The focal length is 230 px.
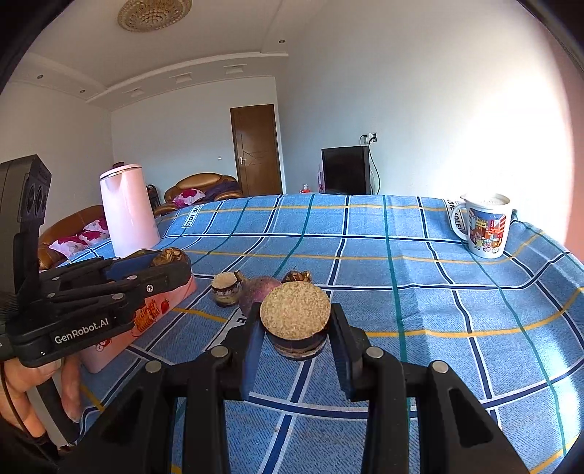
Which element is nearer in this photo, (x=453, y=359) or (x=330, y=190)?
(x=453, y=359)

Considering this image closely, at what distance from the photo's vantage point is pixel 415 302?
0.207 meters

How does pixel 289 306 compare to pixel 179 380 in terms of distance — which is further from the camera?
pixel 289 306

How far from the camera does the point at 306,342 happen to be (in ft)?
0.312

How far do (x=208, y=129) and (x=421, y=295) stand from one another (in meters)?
4.473

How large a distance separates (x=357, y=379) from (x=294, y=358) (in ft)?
0.160

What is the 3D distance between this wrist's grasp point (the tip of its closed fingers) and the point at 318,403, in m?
0.071

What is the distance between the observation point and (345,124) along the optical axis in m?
1.850

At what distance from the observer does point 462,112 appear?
73.4 centimetres

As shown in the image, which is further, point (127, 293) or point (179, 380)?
point (127, 293)

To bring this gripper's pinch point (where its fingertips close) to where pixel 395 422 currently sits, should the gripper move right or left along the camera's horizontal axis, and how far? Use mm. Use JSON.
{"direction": "right", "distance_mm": 25}

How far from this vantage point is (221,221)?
1.636 ft

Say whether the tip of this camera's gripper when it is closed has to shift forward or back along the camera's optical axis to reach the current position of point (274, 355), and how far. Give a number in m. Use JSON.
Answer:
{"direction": "forward", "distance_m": 0.047}

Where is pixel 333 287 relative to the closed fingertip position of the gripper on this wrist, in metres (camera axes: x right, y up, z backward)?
(0.045, -0.006, -0.133)

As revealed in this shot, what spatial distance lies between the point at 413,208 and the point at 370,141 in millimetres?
1434

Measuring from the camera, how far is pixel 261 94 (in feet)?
11.922

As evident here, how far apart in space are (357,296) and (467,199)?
0.250m

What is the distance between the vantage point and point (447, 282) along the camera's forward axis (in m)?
0.230

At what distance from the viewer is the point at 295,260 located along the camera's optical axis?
0.334 metres

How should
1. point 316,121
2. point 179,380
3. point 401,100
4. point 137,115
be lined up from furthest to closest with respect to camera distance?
point 137,115 → point 316,121 → point 401,100 → point 179,380

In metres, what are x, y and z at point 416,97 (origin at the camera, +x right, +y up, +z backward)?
(0.746, 0.943, -0.986)

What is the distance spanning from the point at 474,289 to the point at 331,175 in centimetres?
198.3

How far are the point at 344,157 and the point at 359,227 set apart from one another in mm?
1534

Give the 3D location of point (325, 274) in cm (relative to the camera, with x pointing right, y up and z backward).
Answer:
(4.0, -3.0, -29.2)

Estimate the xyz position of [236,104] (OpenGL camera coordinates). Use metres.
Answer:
(-1.123, 2.843, -3.565)

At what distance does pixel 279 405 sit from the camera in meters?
0.130

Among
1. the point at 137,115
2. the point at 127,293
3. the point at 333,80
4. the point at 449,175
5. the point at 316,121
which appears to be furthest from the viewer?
the point at 137,115
